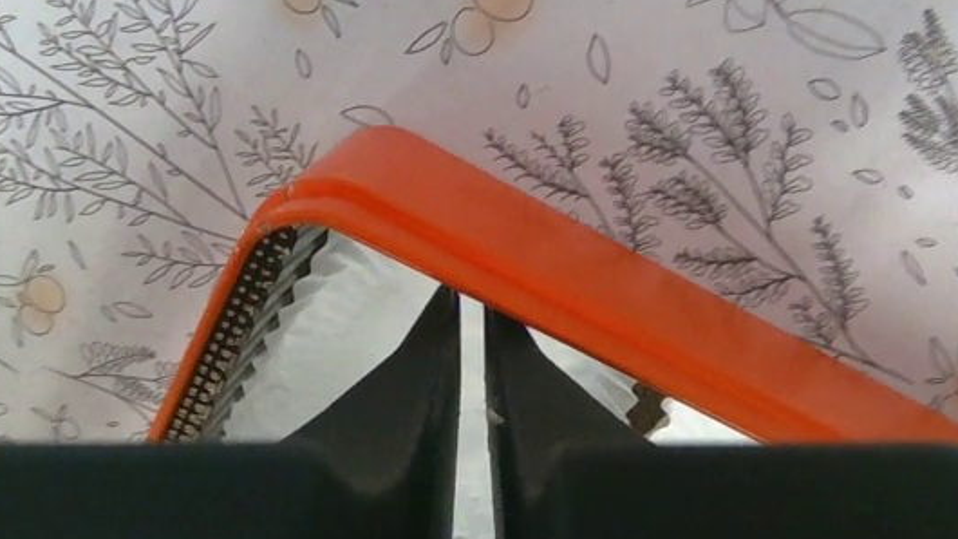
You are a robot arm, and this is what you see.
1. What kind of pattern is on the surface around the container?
Drawn leafy branches and round berries
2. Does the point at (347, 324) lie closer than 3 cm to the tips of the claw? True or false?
False
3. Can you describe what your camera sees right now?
A container with a smooth orange rim sits on a pale surface printed with plants. Inside it are some white material and a strip of dark, dotted material along one side. Your dark gripper fingers reach in from the bottom of the view, over the container.
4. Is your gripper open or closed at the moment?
It looks slightly open, with a narrow gap between the two fingers.
